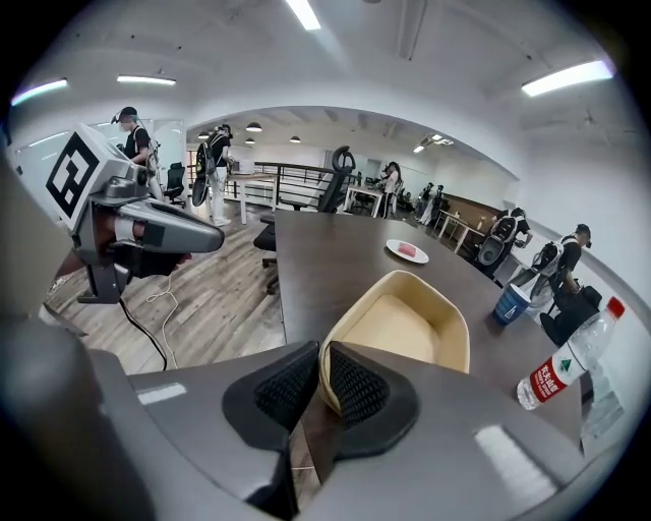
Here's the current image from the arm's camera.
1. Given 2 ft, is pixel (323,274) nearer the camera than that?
Yes.
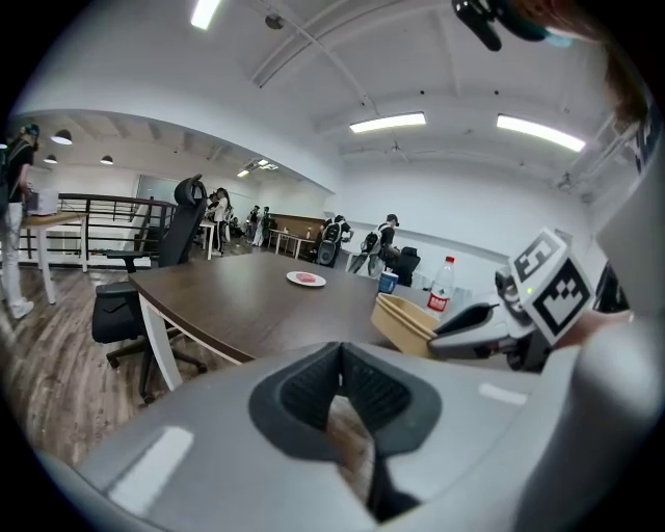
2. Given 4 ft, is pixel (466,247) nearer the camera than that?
No.
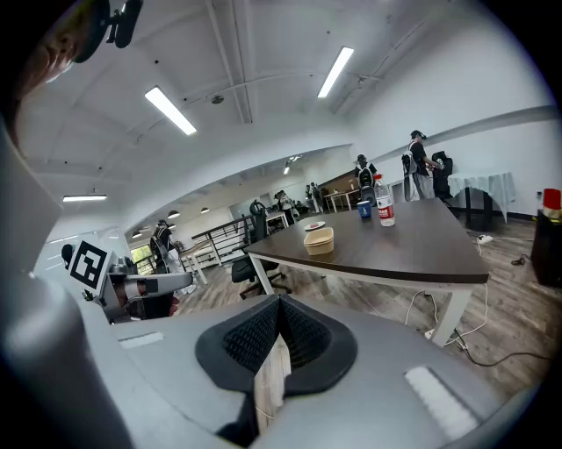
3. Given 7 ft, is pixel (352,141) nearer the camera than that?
No.
